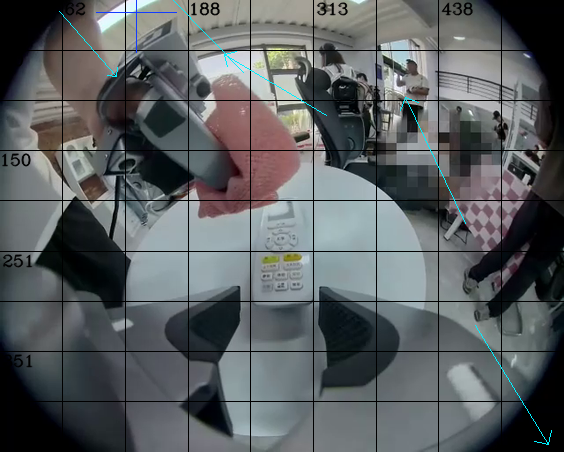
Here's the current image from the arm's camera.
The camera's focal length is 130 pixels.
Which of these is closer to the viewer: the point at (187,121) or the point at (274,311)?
The point at (187,121).
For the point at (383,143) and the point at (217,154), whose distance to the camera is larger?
The point at (383,143).
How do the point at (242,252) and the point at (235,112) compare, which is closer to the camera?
The point at (235,112).
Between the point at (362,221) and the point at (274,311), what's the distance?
About 147 mm.
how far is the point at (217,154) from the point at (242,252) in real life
About 106 mm.
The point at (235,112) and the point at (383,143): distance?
About 1112 mm.
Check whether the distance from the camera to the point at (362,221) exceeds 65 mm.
Yes.
